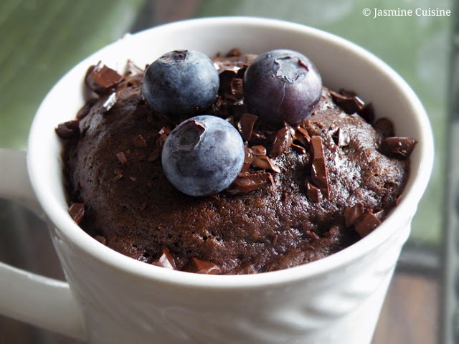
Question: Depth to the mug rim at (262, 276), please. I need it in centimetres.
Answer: 15.6 cm

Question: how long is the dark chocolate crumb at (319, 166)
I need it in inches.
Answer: 0.5 in

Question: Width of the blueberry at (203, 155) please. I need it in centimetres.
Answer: 1.6 cm

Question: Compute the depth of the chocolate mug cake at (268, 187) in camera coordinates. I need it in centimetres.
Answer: 17.7 cm

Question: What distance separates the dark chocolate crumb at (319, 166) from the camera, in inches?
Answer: 7.0 in

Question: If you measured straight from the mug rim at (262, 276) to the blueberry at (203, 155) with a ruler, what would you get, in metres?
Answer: 0.026 m

